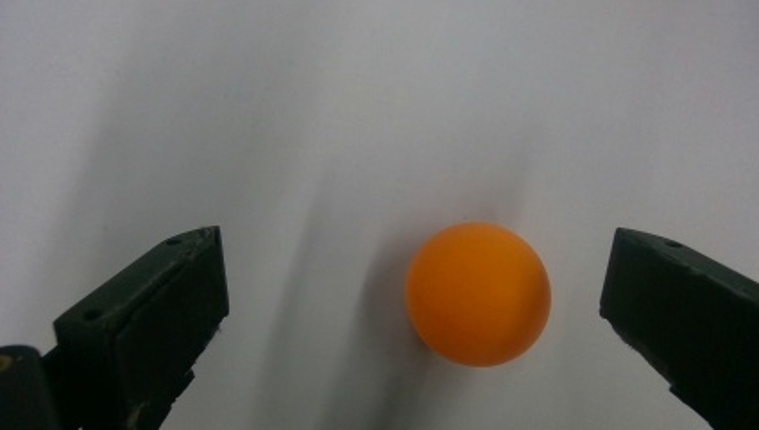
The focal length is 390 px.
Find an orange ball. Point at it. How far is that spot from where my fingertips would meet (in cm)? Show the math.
Where the fingertips would meet: at (412, 241), depth ~ 11.4 cm
Orange ball: at (478, 291), depth ~ 9.9 cm
Forward = object depth - fingertip depth = 9.9 - 11.4 = -1.5 cm
Right of the fingertips ~ 1.6 cm
Down from the fingertips ~ 1.2 cm
Total distance = sqrt(forward**2 + right**2 + down**2) = sqrt((-1.5)**2 + 1.6**2 + 1.2**2) = 2.5 cm
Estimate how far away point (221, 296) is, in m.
0.08
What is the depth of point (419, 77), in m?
0.14
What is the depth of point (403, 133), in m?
0.14
